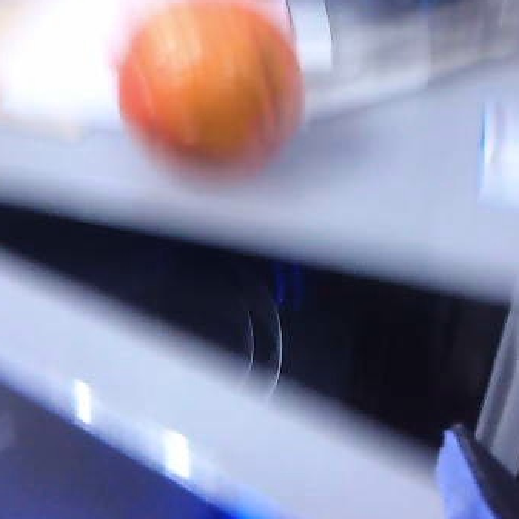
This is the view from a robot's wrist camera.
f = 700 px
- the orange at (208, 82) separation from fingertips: 162 mm.
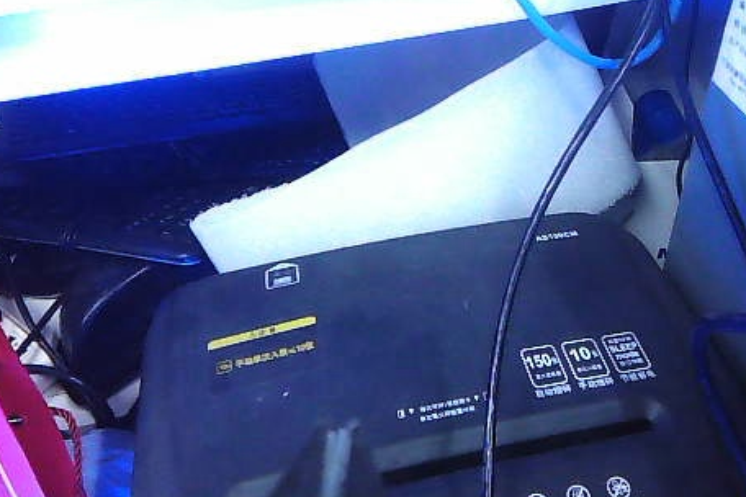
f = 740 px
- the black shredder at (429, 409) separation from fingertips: 330 mm.
